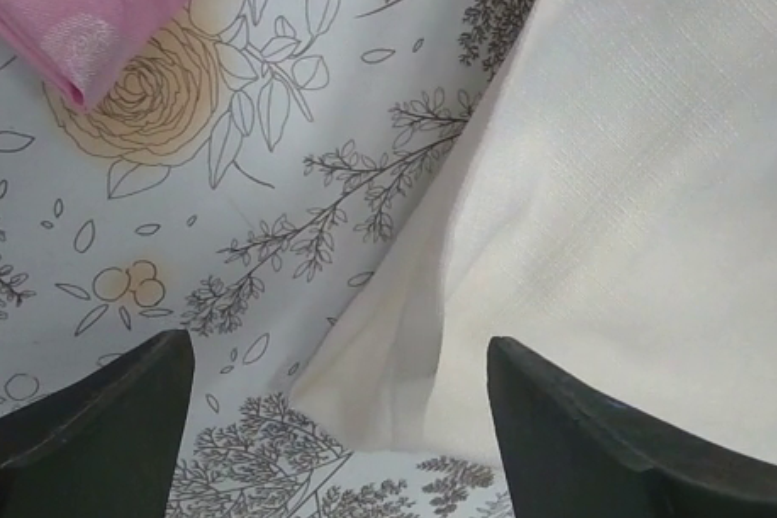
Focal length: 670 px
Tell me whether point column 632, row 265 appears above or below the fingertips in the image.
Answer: Above.
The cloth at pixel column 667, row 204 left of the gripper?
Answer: No.
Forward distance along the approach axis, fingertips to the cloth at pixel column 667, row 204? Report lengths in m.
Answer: 0.059
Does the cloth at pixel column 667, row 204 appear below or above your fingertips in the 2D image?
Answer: Above.
